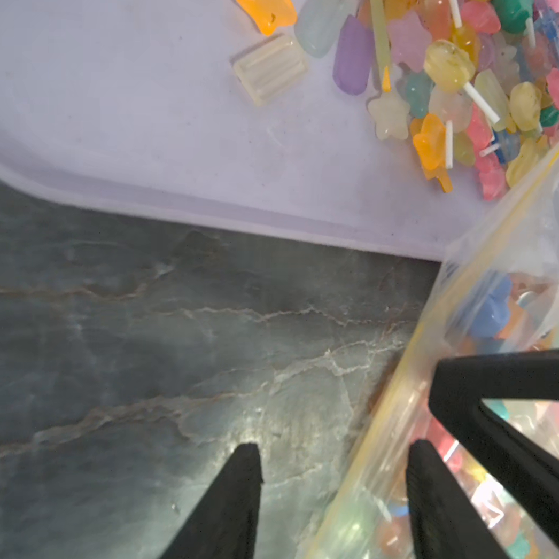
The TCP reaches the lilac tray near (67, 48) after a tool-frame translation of 7.0 centimetres left, 9.2 centimetres up and 4.9 centimetres forward.
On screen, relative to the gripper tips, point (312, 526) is lower.
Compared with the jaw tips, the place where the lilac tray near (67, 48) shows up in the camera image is higher.
